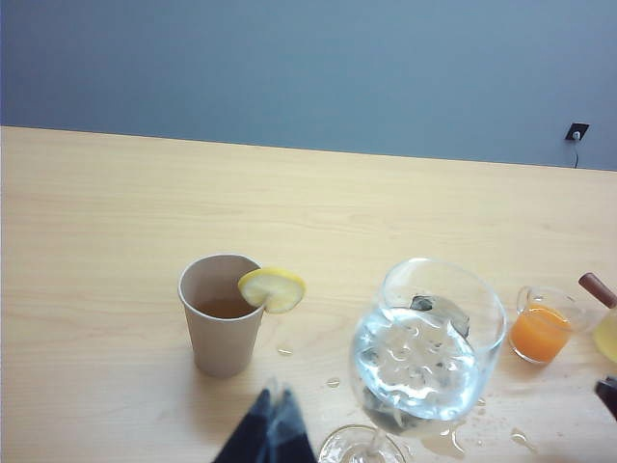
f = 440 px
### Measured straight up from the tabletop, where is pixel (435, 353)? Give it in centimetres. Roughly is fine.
15 cm

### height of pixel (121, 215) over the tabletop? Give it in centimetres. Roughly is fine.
0 cm

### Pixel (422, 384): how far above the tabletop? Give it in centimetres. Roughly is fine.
15 cm

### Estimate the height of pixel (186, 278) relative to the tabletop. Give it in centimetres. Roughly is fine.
9 cm

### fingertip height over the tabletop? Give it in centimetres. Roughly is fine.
27 cm

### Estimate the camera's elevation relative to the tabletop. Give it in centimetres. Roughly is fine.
36 cm

